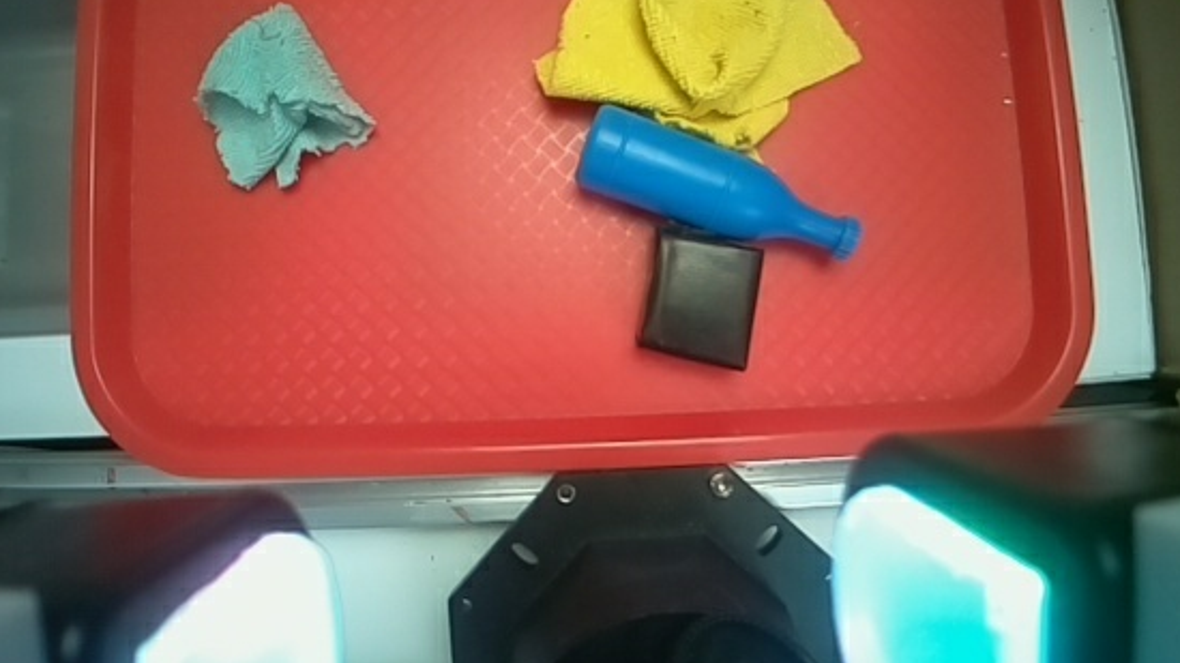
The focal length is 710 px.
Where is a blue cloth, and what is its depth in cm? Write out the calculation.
Pixel: (275, 99)
Opposite edges: (227, 39), (303, 153)
Span in the image = √((303 - 227)² + (153 - 39)²) = 137 px
Actual span ≈ 5.3 cm
Depth = focal length × actual span / span in the image = 710 × 5.3 / 137 = 27.5 cm
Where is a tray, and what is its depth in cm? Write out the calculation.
Pixel: (479, 387)
Opposite edges: (78, 121), (1073, 121)
Span in the image = 1073 - 78 = 995 px
Actual span ≈ 40.1 cm
Depth = focal length × actual span / span in the image = 710 × 40.1 / 995 = 28.6 cm
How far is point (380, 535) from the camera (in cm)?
27.6
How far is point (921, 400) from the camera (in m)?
0.278
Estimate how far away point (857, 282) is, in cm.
28.1
